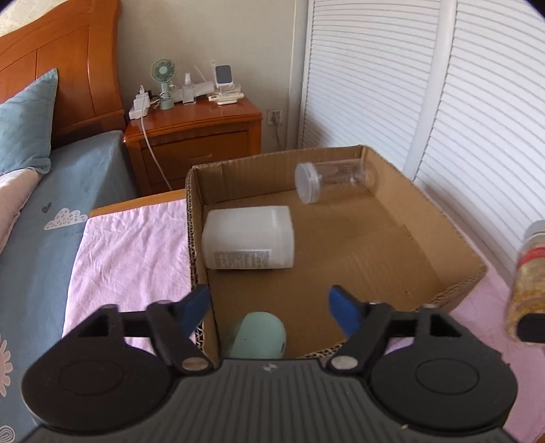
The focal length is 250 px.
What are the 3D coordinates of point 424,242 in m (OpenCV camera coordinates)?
(0.180, 0.016, 0.257)

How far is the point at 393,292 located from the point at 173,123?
781mm

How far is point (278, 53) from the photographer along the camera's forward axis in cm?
99.7

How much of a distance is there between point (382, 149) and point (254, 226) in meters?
0.693

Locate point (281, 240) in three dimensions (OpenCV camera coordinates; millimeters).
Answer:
(10, 10, 228)

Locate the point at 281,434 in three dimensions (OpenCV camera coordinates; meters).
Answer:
(0.002, 0.039, 0.037)

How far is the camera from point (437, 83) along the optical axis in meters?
0.429

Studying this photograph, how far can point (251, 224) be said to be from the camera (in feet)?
0.771

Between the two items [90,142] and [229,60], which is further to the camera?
[229,60]

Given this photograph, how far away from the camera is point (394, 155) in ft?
2.303

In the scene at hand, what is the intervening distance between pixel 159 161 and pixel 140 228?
56.3cm

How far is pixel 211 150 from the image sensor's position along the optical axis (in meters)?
0.831

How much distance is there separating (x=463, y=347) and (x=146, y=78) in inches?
47.25

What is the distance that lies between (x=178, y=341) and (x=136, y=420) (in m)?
0.034

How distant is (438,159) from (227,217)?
551 mm

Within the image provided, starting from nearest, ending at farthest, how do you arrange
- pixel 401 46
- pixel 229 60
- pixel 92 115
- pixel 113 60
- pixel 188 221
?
pixel 188 221
pixel 401 46
pixel 113 60
pixel 92 115
pixel 229 60

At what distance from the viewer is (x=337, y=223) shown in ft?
1.003

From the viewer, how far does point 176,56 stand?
85.0cm

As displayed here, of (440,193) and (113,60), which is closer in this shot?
(440,193)

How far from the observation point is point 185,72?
3.005 feet

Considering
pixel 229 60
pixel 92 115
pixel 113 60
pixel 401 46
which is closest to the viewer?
pixel 401 46

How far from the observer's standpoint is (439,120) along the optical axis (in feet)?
1.539

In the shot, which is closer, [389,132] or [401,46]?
[401,46]
